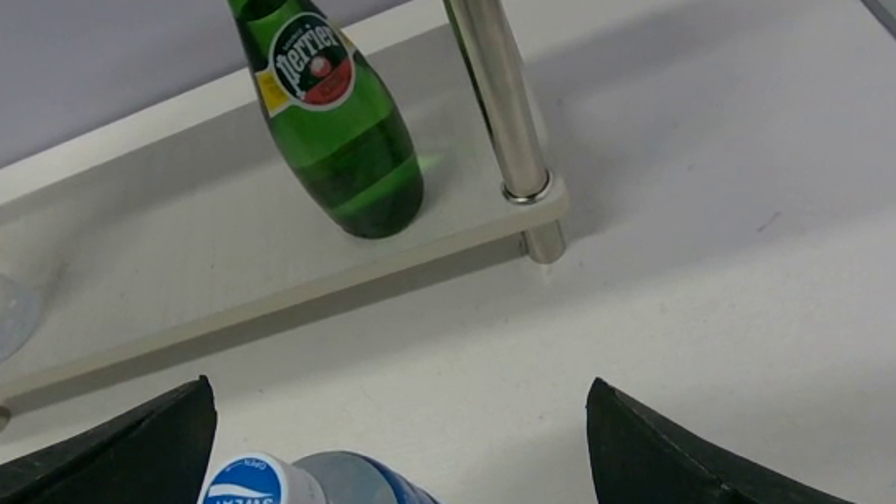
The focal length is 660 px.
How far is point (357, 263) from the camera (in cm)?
38.7
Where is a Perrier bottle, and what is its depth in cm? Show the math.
Pixel: (334, 121)
Edges: (258, 97), (356, 48)
Size in the image = sqrt((356 - 258)**2 + (97 - 48)**2) = 110 px
Physical size ~ 5.2 cm
Distance = focal length * physical size / size in the image = 660 * 5.2 / 110 = 31.2 cm
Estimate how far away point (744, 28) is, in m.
0.459
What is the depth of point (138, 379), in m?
0.496
